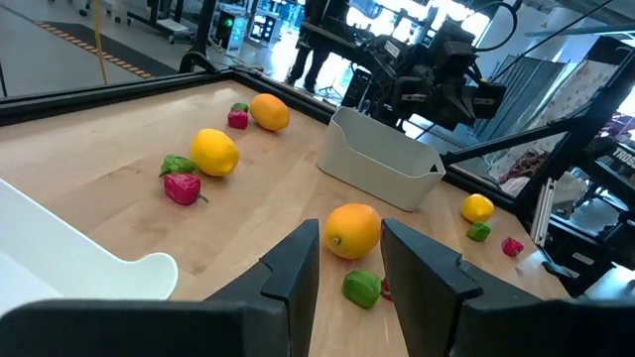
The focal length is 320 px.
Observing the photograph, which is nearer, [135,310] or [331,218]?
[135,310]

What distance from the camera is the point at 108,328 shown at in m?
0.035

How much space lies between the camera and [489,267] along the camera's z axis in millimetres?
460

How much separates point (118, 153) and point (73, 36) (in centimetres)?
354.0

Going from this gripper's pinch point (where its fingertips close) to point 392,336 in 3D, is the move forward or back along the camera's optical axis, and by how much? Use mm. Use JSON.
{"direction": "forward", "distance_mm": 172}

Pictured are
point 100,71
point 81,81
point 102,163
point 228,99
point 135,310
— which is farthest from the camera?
point 100,71

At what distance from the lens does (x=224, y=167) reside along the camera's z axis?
0.367 m

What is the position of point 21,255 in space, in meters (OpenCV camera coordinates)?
(-0.184, 0.045, 0.196)

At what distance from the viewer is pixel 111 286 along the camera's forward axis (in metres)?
0.171

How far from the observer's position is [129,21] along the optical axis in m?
3.992

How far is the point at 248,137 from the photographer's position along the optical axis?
51.0 centimetres

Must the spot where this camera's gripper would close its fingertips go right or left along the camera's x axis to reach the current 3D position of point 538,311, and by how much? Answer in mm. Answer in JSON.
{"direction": "right", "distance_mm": 17}

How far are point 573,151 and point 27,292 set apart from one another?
0.898 metres

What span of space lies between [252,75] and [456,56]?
45.7 cm

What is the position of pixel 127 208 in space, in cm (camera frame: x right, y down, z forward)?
(-17.2, 2.4, 28.5)

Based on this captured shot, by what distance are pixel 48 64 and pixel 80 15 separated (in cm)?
169.1

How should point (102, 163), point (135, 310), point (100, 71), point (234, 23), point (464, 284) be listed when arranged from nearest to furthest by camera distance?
point (135, 310) < point (464, 284) < point (102, 163) < point (100, 71) < point (234, 23)

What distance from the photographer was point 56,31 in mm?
2845

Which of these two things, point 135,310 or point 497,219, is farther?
point 497,219

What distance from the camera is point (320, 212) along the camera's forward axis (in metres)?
0.407

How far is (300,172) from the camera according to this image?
0.478m

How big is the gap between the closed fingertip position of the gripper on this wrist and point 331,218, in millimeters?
226

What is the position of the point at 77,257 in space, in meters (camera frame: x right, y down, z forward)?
(-0.134, 0.042, 0.176)

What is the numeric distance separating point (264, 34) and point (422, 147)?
16.493 feet

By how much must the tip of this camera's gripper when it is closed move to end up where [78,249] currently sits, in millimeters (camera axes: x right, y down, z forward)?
(-142, 18, 64)

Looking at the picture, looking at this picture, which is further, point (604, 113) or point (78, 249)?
point (604, 113)

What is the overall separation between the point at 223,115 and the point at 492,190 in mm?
610
